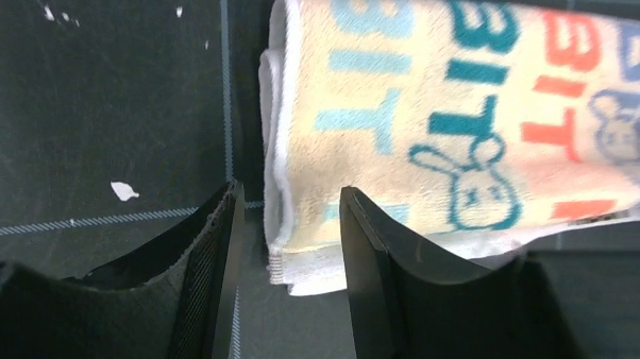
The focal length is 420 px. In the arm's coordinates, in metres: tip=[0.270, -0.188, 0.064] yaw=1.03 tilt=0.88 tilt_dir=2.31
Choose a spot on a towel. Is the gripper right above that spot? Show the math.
Towel: at (483, 118)
Going straight down, the gripper lands at: (266, 183)
Gap right in the image ≈ 0.113 m
Gap up in the image ≈ 0.028 m
Image right, in the arm's axes = (cos(yaw), sin(yaw)) = (cos(1.03), sin(1.03)) = (0.515, 0.857)
Image up, in the arm's axes = (-sin(yaw), cos(yaw)) = (-0.857, 0.515)
Move = gap right × image right + gap up × image up = 0.113 × (0.515, 0.857) + 0.028 × (-0.857, 0.515) = (0.034, 0.111) m
Goal = tip + move = (0.270, -0.188) + (0.034, 0.111) = (0.304, -0.077) m
Distance to move = √(0.034² + 0.111²) = 0.116 m
Lined up (within 0.02 m)? 0.116 ≥ 0.02, so no
